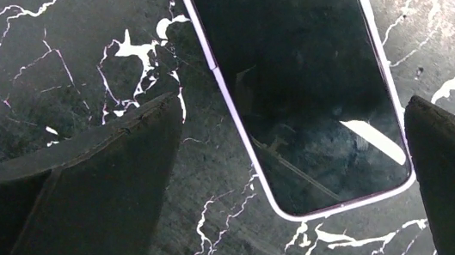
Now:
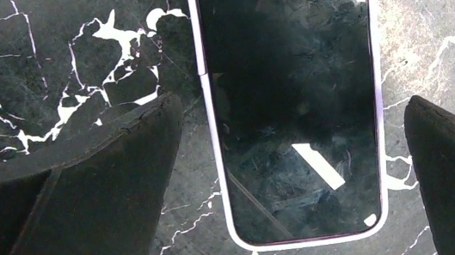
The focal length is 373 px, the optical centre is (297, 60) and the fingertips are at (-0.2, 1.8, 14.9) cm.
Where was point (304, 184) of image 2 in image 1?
[331, 151]
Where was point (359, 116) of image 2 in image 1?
[367, 77]
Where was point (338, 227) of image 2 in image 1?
[373, 185]
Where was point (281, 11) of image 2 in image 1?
out of view
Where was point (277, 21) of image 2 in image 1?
[269, 4]
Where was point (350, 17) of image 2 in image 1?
out of view
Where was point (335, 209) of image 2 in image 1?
[365, 169]
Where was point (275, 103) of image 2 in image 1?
[286, 81]
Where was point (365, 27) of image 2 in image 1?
out of view
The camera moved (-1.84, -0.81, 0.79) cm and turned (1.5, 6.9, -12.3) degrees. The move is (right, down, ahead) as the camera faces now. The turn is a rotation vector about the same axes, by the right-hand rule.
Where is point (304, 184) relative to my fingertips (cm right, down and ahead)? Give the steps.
Same point in image 1: (331, 151)
Lens distortion: small
Corrected for the turn = (331, 151) rotated by (-1.5, -6.9, 12.3) degrees = (265, 162)
Parallax in x = 265 − 304 = -39 px
Pixels from centre = 265 − 297 = -32 px
Depth = (focal length × move right − pixels from centre × move ahead) / parallax = (373 × (-1.84) − (-32) × 0.79) / (-39) = (-686.32 − (-25.28)) / (-39) = -661.04 / (-39) = 16.9 cm
Right of the camera = (x − centre x) × depth / focal length = (304 − 297) × 16.9 / 373 = 0.3 cm
Down from the camera = (y − centre y) × depth / focal length = (184 − 60) × 16.9 / 373 = 5.6 cm
From the fingertips = (right, down, depth) − fingertips = (0.3, 5.6, 16.9) − (-0.2, 1.8, 14.9) = (0.5, 3.8, 2.0) cm
Between the fingers? no
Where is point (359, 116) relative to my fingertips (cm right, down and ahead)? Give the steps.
Same point in image 1: (367, 77)
Lens distortion: small
Corrected for the turn = (367, 77) rotated by (-1.5, -6.9, 12.3) degrees = (316, 96)
Parallax in x = 316 − 359 = -43 px
Pixels from centre = 316 − 297 = 19 px
Depth = (focal length × move right − pixels from centre × move ahead) / parallax = (373 × (-1.84) − 19 × 0.79) / (-43) = (-686.32 − 15.01) / (-43) = -701.33 / (-43) = 16.3 cm
Right of the camera = (x − centre x) × depth / focal length = (359 − 297) × 16.3 / 373 = 2.7 cm
Down from the camera = (y − centre y) × depth / focal length = (116 − 60) × 16.3 / 373 = 2.4 cm
From the fingertips = (right, down, depth) − fingertips = (2.7, 2.4, 16.3) − (-0.2, 1.8, 14.9) = (2.9, 0.6, 1.4) cm
Between the fingers? maybe
